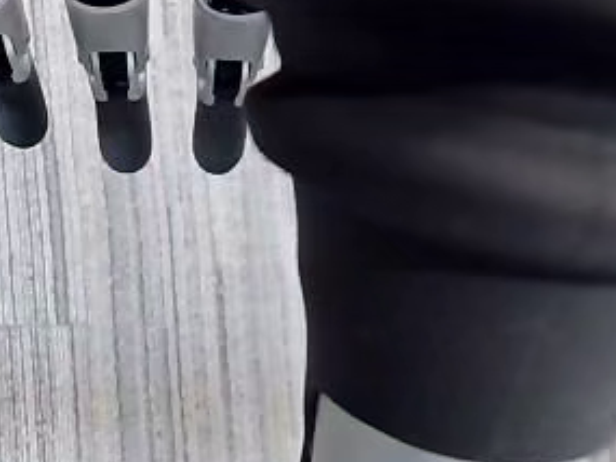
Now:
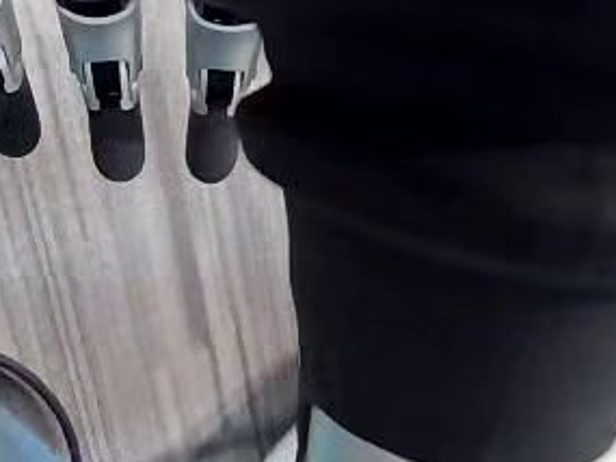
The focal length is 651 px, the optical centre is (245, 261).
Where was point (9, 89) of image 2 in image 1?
on the gripper
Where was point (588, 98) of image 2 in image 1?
on the gripper
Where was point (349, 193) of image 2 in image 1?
on the gripper
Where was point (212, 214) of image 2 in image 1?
out of view
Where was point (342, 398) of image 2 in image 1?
on the gripper
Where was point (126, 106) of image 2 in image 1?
on the gripper
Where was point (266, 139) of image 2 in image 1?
on the gripper
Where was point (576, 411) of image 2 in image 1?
on the gripper
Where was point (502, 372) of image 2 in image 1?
on the gripper
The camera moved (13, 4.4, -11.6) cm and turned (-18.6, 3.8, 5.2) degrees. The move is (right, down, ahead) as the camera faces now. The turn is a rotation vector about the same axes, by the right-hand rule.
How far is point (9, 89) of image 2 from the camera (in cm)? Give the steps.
Match in image 1: it moves with the camera, so can't triangulate
Depth by eye ≈ 16.1 cm
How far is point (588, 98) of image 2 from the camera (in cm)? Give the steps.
Match in image 1: it moves with the camera, so can't triangulate
Depth by eye ≈ 4.8 cm
